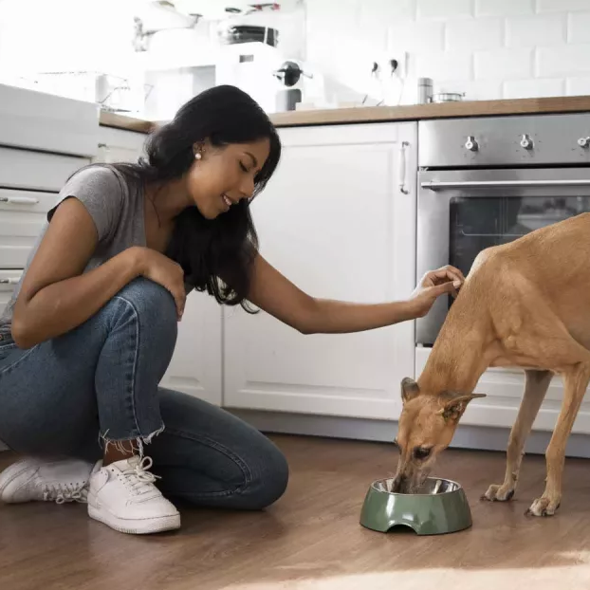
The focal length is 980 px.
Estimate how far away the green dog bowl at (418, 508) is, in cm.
220.9
